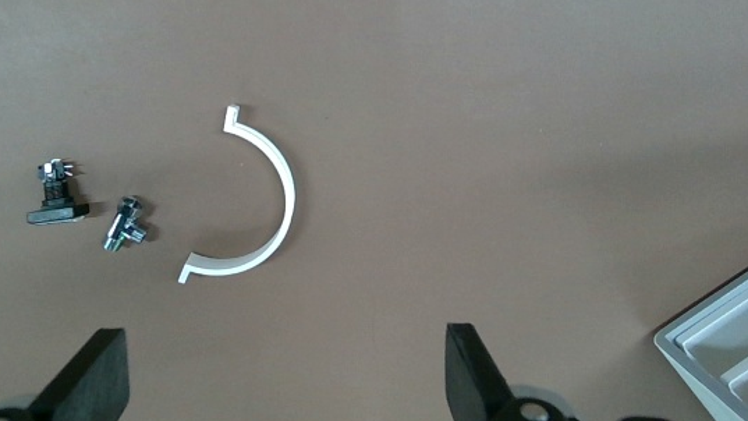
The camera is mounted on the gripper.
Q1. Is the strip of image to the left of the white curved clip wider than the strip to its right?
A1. No

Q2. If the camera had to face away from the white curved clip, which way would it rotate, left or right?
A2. Right

